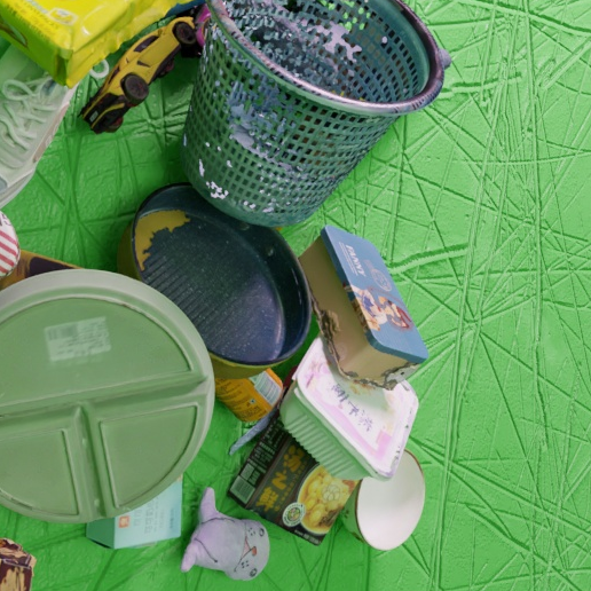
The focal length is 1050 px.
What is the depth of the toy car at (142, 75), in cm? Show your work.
Endpoints: (86, 123), (208, 11)
True size ≈ 14.9 cm
Size in pixels = √((208 - 86)² + (123 - 11)²) = 166 px
Distance = focal length × true size / size in pixels = 1050 × 14.9 / 166 = 94.2 cm
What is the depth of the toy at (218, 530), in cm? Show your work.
Endpoints: (210, 487), (183, 571)
True size ≈ 8.9 cm
Size in pixels = √((210 - 183)² + (571 - 487)²) = 88 px
Distance = focal length × true size / size in pixels = 1050 × 8.9 / 88 = 106.2 cm
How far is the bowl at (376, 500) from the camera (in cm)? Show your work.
Endpoints: (413, 455), (366, 544)
True size ≈ 11.3 cm
Size in pixels = √((413 - 366)² + (544 - 455)²) = 101 px
Distance = focal length × true size / size in pixels = 1050 × 11.3 / 101 = 117.5 cm
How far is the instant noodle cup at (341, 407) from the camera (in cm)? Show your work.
Endpoints: (288, 387), (405, 448)
True size ≈ 13.4 cm
Size in pixels = √((405 - 288)² + (448 - 387)²) = 132 px
Distance = focal length × true size / size in pixels = 1050 × 13.4 / 132 = 106.6 cm
